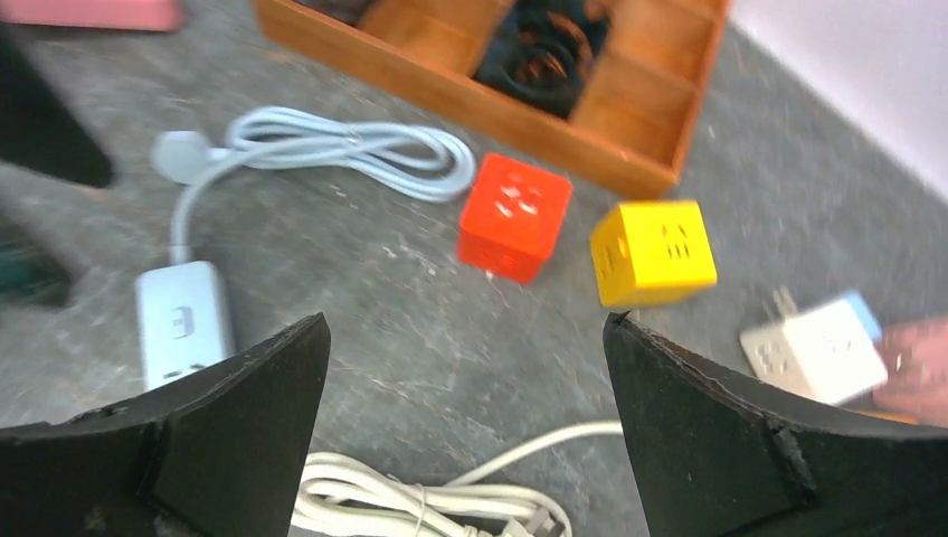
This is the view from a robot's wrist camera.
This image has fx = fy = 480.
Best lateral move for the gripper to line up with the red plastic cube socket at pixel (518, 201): right.
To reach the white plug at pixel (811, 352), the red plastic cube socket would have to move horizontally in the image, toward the right.
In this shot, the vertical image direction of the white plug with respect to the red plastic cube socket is down.
